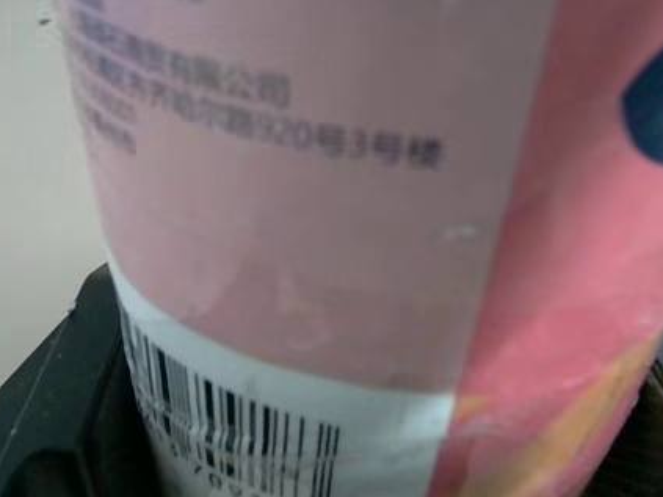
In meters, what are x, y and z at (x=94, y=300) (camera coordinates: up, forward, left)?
(-0.006, 0.071, 0.027)

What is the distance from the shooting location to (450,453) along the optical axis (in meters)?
0.06

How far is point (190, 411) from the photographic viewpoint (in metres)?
0.06

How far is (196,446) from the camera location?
61 millimetres

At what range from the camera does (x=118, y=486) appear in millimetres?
64

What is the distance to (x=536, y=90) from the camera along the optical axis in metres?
0.04

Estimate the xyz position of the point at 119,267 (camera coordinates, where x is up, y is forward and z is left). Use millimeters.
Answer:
(-2, 57, 20)

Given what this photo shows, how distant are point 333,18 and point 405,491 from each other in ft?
0.14

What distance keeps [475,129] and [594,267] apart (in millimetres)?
18

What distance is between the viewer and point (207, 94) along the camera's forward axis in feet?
0.15

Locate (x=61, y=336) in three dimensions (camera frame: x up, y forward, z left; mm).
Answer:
(-10, 67, 30)

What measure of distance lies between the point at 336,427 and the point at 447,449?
1.0cm

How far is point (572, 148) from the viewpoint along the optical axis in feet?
0.15

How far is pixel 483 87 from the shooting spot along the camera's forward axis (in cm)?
4.3

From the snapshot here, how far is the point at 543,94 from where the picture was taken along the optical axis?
0.04 metres
